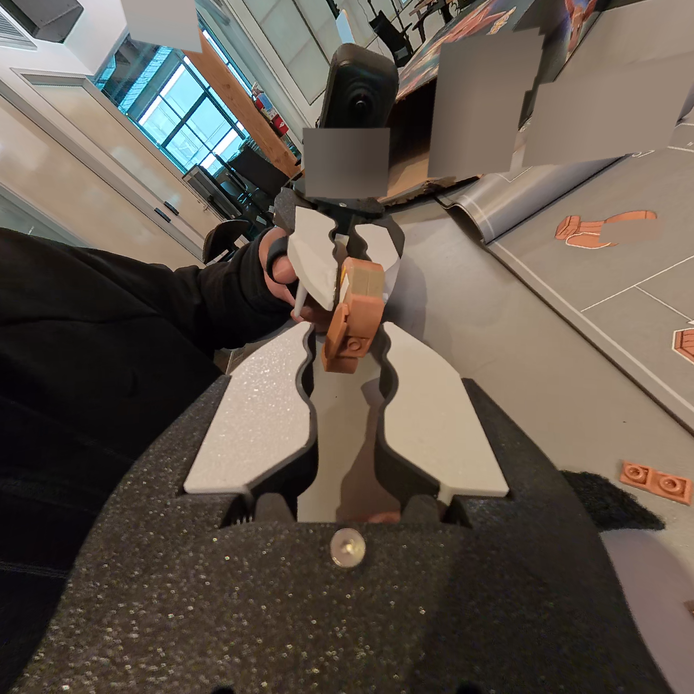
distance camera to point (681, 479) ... 0.10 m.
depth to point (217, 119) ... 4.31 m.
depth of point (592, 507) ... 0.11 m.
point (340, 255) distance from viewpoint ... 0.22 m.
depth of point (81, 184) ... 2.38 m.
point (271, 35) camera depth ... 4.92 m.
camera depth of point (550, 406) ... 0.14 m.
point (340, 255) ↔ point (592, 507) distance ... 0.20 m.
